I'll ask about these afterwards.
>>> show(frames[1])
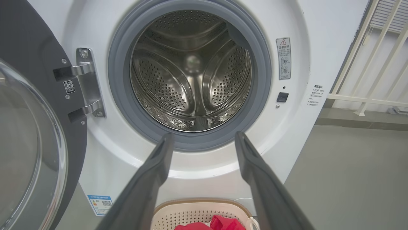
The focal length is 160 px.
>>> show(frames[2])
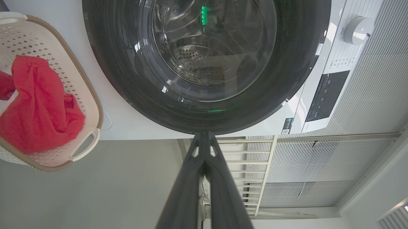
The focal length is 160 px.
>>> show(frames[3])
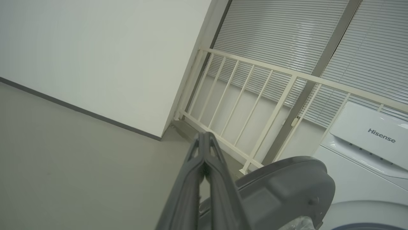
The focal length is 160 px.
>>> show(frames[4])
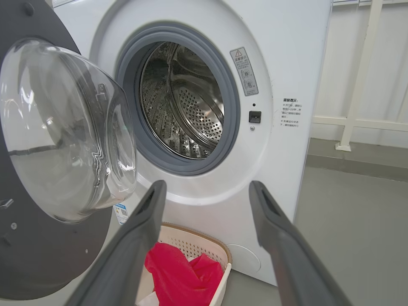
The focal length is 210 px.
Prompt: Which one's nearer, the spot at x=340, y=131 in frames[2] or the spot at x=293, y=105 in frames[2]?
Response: The spot at x=293, y=105 in frames[2]

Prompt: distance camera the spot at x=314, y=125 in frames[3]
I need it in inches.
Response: Roughly 46.3 inches

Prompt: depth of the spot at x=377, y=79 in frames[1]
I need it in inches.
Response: Roughly 51.3 inches

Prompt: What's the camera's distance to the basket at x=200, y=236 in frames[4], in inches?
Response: Roughly 22.7 inches

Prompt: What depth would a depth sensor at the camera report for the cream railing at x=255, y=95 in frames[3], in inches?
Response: Roughly 59.2 inches

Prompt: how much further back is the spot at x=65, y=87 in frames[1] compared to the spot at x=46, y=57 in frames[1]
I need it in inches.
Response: Roughly 1.4 inches

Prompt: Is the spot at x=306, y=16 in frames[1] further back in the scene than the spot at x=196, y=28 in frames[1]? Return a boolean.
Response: False

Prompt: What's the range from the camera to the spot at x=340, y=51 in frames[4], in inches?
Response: Roughly 45.3 inches

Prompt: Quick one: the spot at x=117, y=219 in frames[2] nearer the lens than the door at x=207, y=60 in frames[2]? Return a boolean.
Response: False

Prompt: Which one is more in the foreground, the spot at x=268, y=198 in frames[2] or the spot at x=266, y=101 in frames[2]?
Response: The spot at x=266, y=101 in frames[2]

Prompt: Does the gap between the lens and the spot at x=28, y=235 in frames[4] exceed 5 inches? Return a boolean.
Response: True

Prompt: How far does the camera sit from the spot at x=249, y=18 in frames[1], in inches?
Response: Roughly 10.9 inches

